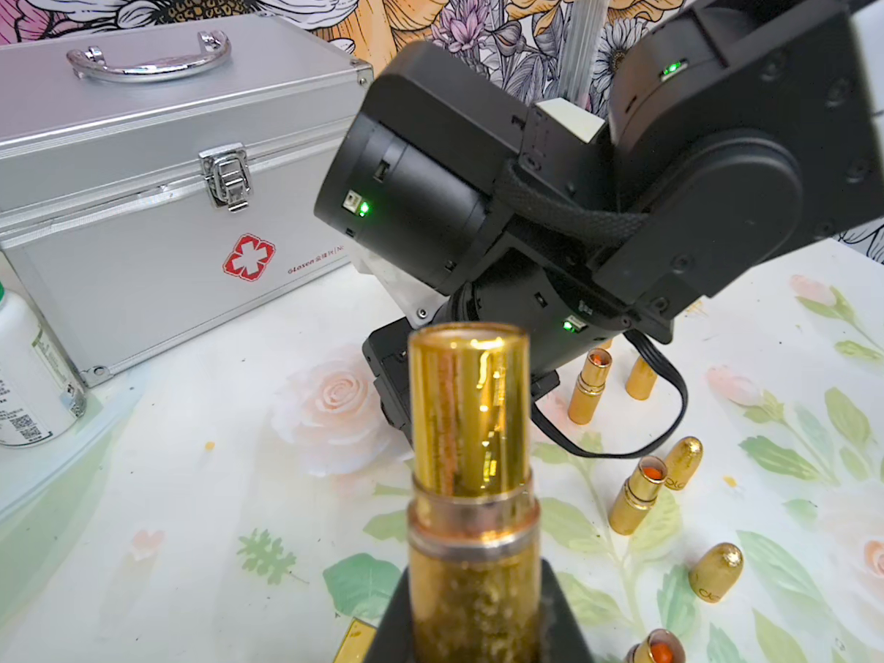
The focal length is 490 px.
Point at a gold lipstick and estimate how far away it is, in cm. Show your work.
Location: (474, 511)
Edge pixels: (410, 546), (538, 543)
Apparent size = √((538 - 410)² + (546 - 543)²) = 128 px
Physical size ≈ 1.8 cm
Distance = focal length × physical size / apparent size = 490 × 1.8 / 128 = 6.9 cm
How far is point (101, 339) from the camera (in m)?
0.333
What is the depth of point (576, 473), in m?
0.337
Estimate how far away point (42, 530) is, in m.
0.279
